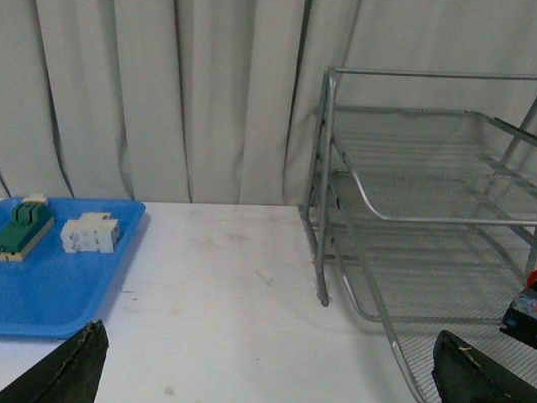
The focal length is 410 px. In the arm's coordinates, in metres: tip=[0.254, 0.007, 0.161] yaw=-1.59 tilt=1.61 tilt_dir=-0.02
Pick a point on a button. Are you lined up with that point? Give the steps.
Button: at (531, 315)
Going straight down, the gripper lands: below the image
Gap right in the image ≈ 0.241 m
Gap up in the image ≈ 0.179 m
Image right, in the arm's axes = (cos(yaw), sin(yaw)) = (cos(-1.59), sin(-1.59)) = (-0.019, -1.000)
Image up, in the arm's axes = (-sin(yaw), cos(yaw)) = (1.000, -0.019)
Move = gap right · image right + gap up · image up = 0.241 · (-0.019, -1.000) + 0.179 · (1.000, -0.019) = (0.174, -0.244) m
Goal = tip + move = (0.254, 0.007) + (0.174, -0.244) = (0.428, -0.237) m
Length of the move = √(0.174² + (-0.244)²) = 0.300 m
Lined up (within 0.02 m)? 0.300 ≥ 0.02, so no
